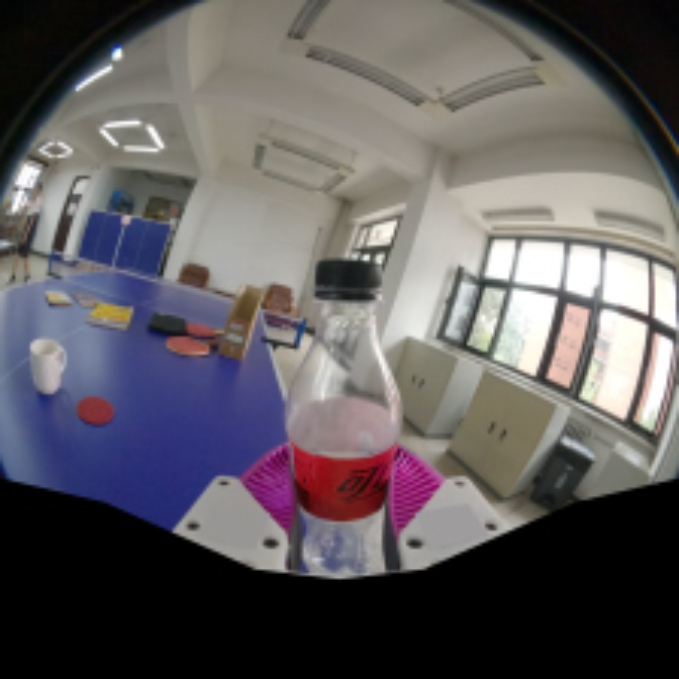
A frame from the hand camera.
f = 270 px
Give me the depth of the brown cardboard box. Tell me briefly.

The depth is 93.5 cm.

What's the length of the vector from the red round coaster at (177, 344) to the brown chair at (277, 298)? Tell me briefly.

Straight line: 565.4 cm.

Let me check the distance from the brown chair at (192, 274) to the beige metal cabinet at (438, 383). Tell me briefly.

~550.0 cm

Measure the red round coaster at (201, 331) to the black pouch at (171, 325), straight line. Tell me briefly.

Roughly 14.1 cm.

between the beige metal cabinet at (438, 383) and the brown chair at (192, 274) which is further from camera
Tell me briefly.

I think the brown chair.

